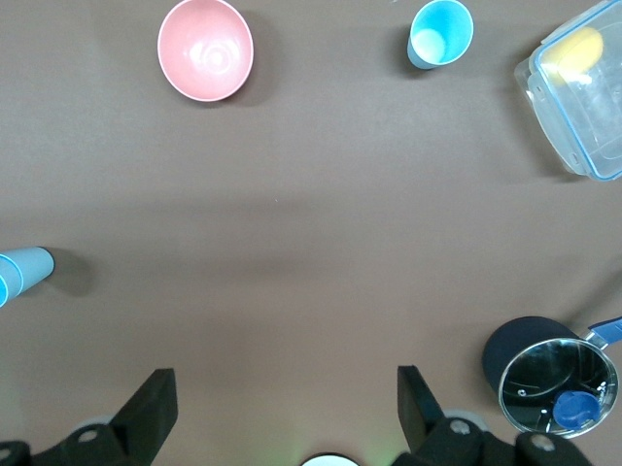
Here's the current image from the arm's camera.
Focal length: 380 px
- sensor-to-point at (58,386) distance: 28 in
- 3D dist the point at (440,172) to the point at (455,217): 3 in
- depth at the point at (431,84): 22 in
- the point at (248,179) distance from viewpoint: 24 in
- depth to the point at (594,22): 18 in
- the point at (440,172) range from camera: 23 in
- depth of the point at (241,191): 24 in
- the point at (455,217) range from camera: 23 in
